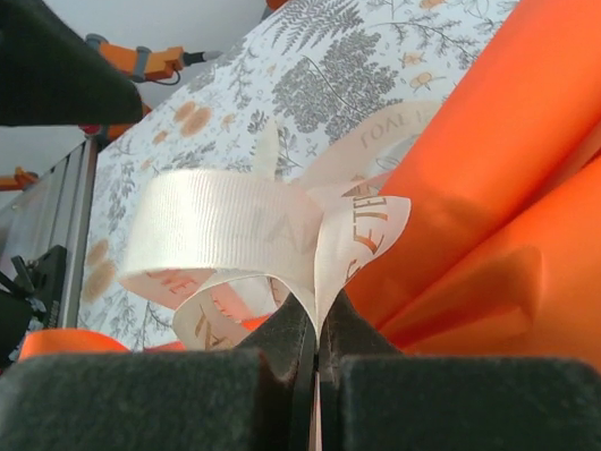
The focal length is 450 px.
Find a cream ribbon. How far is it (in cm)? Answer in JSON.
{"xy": [223, 241], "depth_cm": 10.6}
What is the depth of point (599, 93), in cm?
13.3
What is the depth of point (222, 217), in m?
0.108
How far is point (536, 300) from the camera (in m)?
0.120
